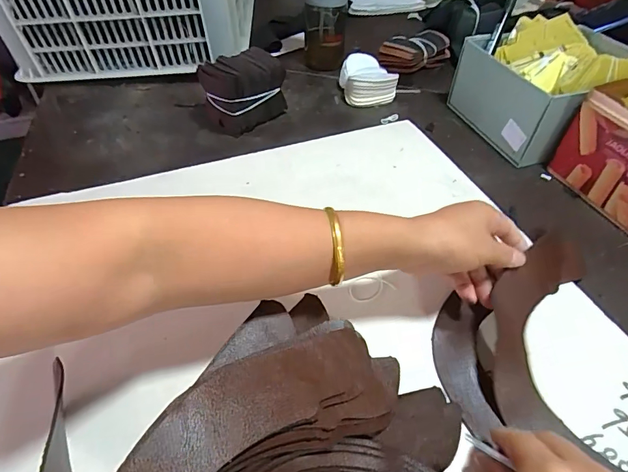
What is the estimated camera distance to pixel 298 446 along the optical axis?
256 millimetres

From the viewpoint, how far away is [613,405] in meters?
0.337

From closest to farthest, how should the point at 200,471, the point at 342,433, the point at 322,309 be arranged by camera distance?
1. the point at 200,471
2. the point at 342,433
3. the point at 322,309

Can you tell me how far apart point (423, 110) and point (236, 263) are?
1.737 feet

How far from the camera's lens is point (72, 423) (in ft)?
1.035

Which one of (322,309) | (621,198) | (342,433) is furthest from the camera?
(621,198)

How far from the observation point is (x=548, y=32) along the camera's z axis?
2.077 ft

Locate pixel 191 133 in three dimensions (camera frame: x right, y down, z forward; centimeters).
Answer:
(-18.9, -15.7, 61.1)

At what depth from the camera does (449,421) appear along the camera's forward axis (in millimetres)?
317

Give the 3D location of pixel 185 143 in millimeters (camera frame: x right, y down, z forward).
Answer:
(-192, -138, 595)

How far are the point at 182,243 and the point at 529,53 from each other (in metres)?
0.641

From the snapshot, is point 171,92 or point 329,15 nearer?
point 171,92

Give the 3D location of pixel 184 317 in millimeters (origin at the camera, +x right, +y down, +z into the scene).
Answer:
(-127, 80, 389)

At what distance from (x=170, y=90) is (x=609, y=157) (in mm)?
683

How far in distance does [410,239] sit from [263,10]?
1.125m

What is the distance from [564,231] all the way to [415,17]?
0.785 m

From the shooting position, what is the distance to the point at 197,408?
9.77 inches

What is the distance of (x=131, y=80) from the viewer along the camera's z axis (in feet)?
2.339

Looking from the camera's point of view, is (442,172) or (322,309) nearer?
(322,309)

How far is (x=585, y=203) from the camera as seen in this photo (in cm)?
52.9

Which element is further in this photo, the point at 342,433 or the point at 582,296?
the point at 582,296

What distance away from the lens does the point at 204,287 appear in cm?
26.9

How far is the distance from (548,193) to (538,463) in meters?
0.424
